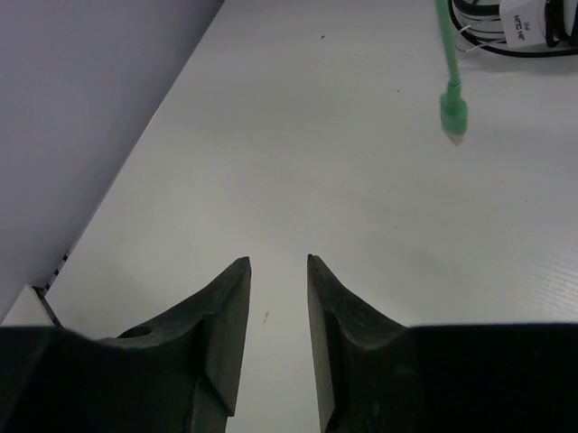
Say whether the spot at <35, 292> is located less than 130 cm from the camera that shot this.
A: No
B: Yes
B: Yes
From the camera's point of view, which is nearer: the spot at <268, 234> or the spot at <414, 150>?
A: the spot at <268, 234>
B: the spot at <414, 150>
B: the spot at <414, 150>
How much distance separates the camera from the spot at <370, 123>?
A: 20.9 cm
B: 37.0 cm
B: 37.0 cm
Depth reading at the spot at <175, 165>?
A: 94.9 cm
B: 17.2 cm
C: 53.7 cm
D: 30.4 cm
C: 53.7 cm
The spot at <159, 115> — depth?
A: 63.1 cm
B: 34.2 cm
A: 63.1 cm
